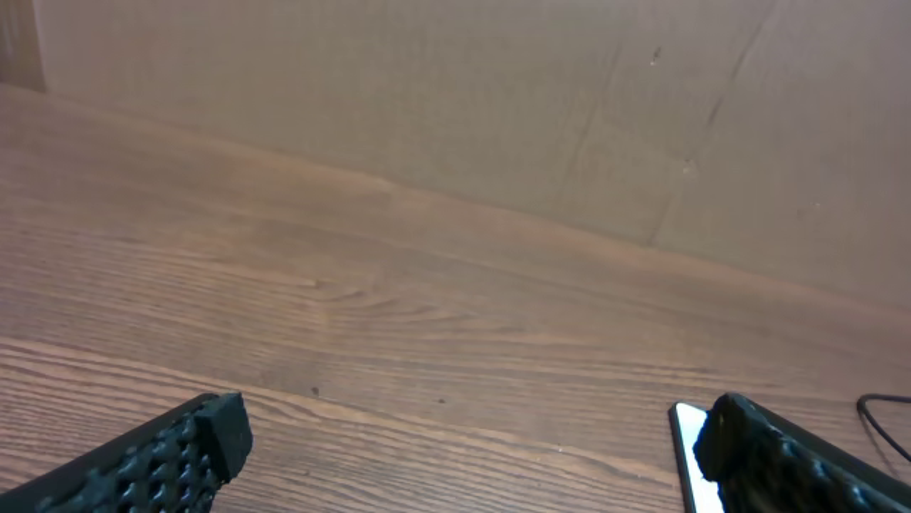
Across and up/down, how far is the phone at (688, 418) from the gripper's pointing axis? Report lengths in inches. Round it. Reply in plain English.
Move 7 in to the right and 8 in down.

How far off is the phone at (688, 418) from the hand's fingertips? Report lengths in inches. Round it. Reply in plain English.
I'd put it at 13 in.

